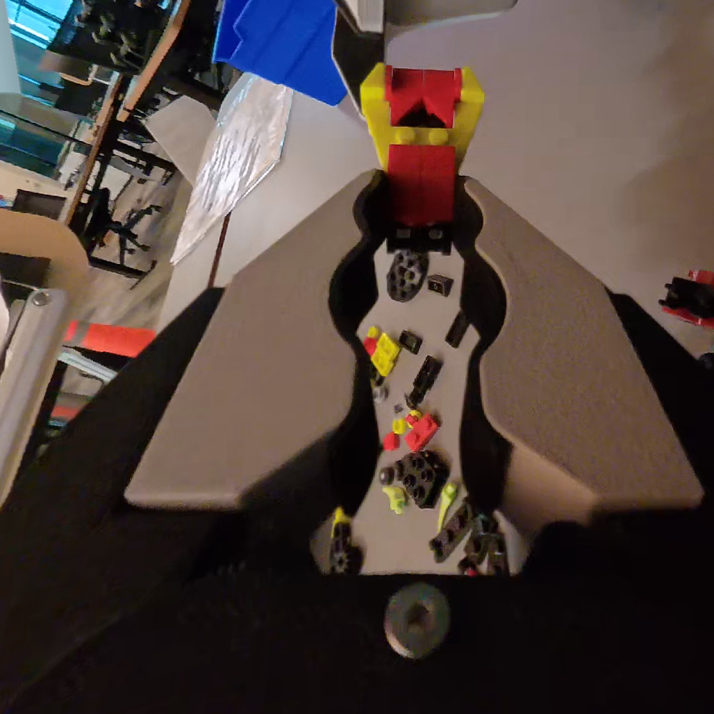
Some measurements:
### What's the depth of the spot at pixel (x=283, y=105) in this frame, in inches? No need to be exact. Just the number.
22

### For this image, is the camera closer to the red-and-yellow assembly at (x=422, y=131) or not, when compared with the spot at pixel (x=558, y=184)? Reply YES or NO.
YES

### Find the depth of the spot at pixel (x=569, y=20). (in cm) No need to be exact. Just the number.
23

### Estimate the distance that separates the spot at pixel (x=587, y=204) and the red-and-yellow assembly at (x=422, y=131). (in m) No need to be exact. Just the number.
0.11

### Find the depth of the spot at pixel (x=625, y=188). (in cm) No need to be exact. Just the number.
19

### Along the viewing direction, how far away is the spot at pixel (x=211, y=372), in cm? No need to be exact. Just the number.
9

